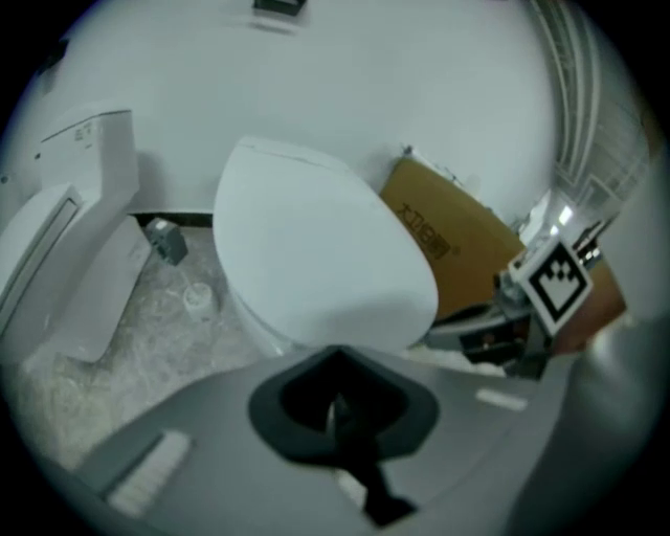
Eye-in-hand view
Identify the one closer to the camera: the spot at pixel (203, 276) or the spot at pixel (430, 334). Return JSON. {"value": "spot at pixel (430, 334)"}
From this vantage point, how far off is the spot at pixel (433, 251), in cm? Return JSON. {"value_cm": 57.6}
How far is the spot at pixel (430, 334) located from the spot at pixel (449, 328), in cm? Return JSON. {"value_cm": 2.2}
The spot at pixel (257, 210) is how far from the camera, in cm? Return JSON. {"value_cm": 18.3}
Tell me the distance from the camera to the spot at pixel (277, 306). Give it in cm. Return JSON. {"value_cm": 11.9}
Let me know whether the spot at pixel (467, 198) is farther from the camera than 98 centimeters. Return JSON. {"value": false}
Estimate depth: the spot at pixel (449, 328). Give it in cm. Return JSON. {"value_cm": 14.1}
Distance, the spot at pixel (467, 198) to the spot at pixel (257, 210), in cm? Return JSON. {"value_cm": 65.7}
